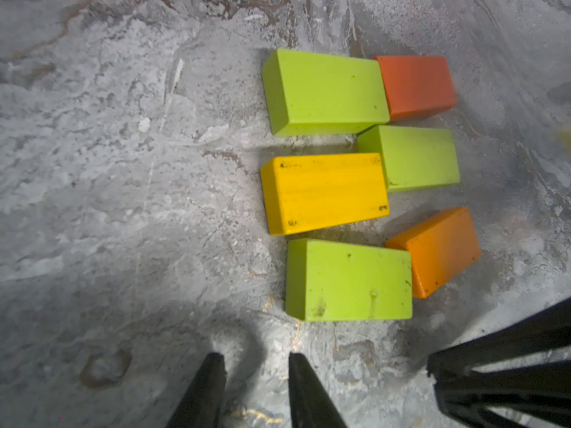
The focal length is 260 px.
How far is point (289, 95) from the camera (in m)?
0.104
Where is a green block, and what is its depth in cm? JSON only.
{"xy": [323, 91], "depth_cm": 11.2}
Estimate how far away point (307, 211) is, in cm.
10.2
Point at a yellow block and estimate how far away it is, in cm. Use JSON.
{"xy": [323, 191], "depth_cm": 10.6}
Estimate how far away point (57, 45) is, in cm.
8.5
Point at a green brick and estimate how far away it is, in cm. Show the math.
Position in the image: (417, 151)
Opposite edges: (404, 127), (412, 189)
Size in pixels = √((412 − 404)² + (189 − 127)²) = 63 px
Real size ≈ 2.9 cm
Distance from the camera = focal length × real size ÷ size in pixels = 260 × 2.9 ÷ 63 = 12.0 cm
